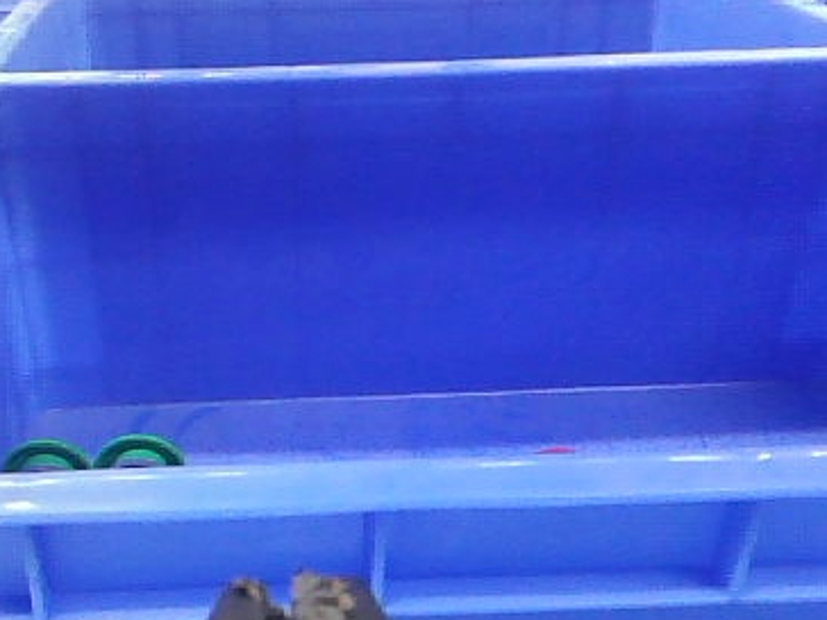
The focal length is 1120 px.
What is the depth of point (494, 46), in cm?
77.3
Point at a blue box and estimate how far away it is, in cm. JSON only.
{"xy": [189, 19], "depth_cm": 75.9}
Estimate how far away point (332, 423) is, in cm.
52.3
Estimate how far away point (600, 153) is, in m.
0.49
